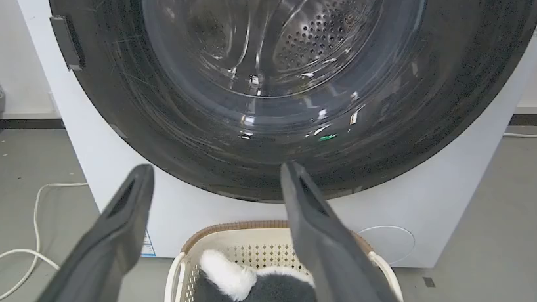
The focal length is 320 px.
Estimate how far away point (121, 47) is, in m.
0.372
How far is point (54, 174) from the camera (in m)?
0.938
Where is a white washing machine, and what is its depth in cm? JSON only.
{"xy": [326, 46], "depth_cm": 39.9}
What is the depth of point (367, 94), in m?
0.391
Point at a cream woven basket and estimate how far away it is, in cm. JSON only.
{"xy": [253, 241], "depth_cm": 53.8}
